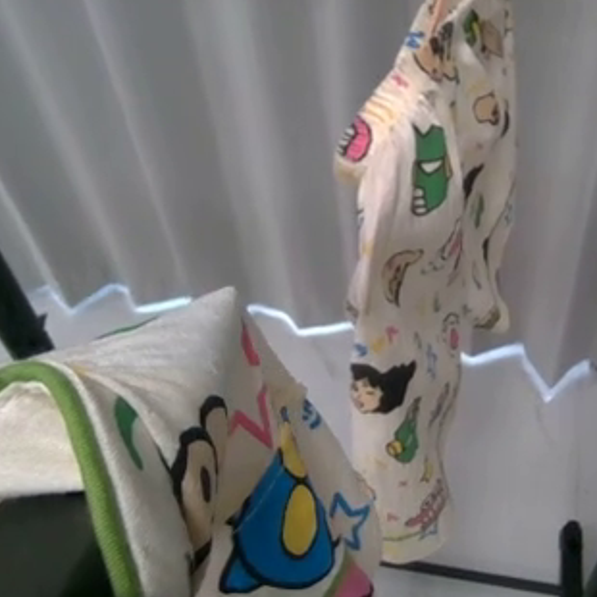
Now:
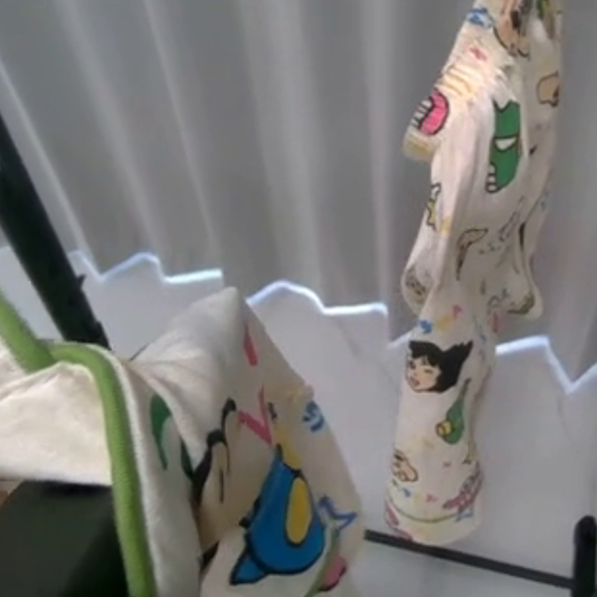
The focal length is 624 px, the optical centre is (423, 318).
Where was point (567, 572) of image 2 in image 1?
[554, 579]
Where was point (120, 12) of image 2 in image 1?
[73, 46]
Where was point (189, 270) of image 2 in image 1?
[160, 299]
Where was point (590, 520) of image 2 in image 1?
[574, 525]
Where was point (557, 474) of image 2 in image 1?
[539, 481]
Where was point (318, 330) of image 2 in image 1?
[294, 351]
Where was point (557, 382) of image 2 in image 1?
[535, 389]
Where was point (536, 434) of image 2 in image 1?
[516, 442]
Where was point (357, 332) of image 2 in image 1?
[332, 351]
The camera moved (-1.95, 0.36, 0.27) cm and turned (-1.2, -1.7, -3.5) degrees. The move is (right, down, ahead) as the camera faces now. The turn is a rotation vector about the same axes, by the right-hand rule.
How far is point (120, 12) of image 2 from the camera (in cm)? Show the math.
Match in image 1: (73, 46)
Lens distortion: small
With the camera's turn undone = (73, 46) rotated by (1.2, 1.7, 3.5) degrees = (111, 14)
Disparity in x = 111 - 120 = -9 px, too small to triangulate
Estimated depth ≈ 112.7 cm
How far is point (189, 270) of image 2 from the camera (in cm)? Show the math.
Match in image 1: (160, 299)
Lens distortion: small
With the camera's turn undone = (160, 299) rotated by (1.2, 1.7, 3.5) degrees = (183, 271)
Disparity in x = 183 - 189 = -6 px, too small to triangulate
Estimated depth ≈ 160.5 cm
